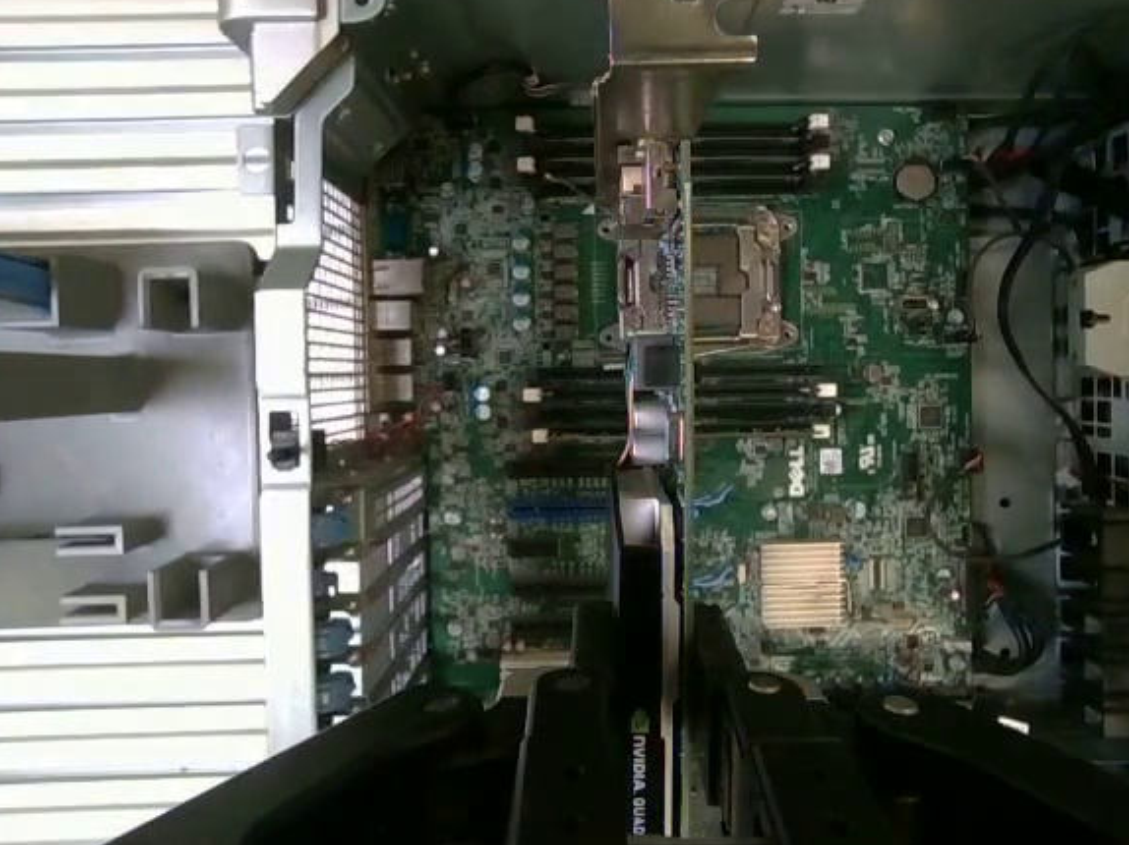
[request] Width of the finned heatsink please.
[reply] I'd put it at 4.5 centimetres.
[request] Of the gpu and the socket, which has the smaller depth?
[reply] The gpu, I think.
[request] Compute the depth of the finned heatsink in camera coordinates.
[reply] I'd estimate 40.0 centimetres.
